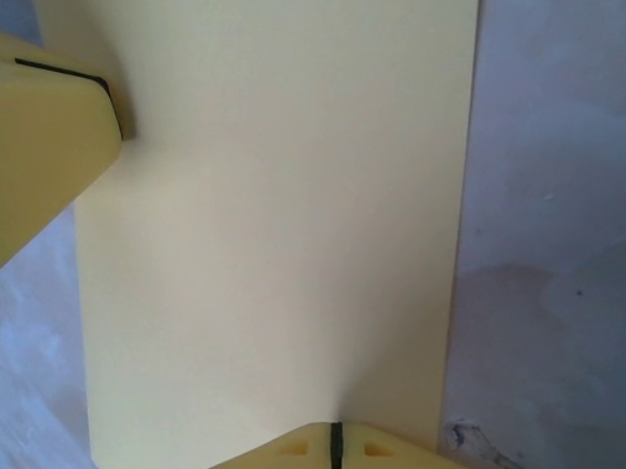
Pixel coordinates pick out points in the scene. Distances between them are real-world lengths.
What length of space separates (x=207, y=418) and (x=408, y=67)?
9.0cm

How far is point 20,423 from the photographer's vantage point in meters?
0.182

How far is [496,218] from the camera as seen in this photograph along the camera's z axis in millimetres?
67

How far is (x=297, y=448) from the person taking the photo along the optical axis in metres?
0.078

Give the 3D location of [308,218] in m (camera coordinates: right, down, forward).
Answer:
(-0.001, -0.003, 0.086)

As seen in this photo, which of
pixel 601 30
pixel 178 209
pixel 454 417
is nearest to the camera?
pixel 601 30

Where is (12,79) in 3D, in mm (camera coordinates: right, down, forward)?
(-49, -25, 83)

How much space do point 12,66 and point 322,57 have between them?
0.186 ft

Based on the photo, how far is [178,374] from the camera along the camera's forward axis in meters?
0.118

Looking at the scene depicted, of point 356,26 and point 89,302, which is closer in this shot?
point 356,26

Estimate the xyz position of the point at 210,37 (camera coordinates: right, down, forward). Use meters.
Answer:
(-0.018, -0.035, 0.090)

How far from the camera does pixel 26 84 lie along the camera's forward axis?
84mm

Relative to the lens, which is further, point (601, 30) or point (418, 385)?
point (418, 385)

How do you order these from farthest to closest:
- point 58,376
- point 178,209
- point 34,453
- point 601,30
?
point 34,453 > point 58,376 > point 178,209 > point 601,30

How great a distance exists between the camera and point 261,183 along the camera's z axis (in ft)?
0.296

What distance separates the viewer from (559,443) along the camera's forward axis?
6.7cm

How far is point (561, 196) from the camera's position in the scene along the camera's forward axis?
62mm

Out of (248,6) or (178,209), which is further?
(178,209)

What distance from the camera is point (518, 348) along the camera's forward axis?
0.068m

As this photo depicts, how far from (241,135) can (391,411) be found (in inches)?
2.22

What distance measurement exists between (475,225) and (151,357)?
3.53 inches

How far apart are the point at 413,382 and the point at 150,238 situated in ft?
0.221
